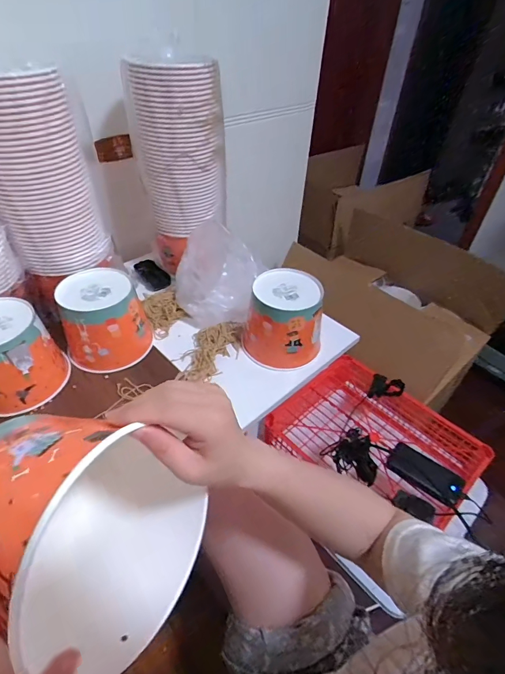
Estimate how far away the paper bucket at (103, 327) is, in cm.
67.4
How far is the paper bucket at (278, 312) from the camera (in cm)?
69.5
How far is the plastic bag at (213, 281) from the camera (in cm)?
74.6
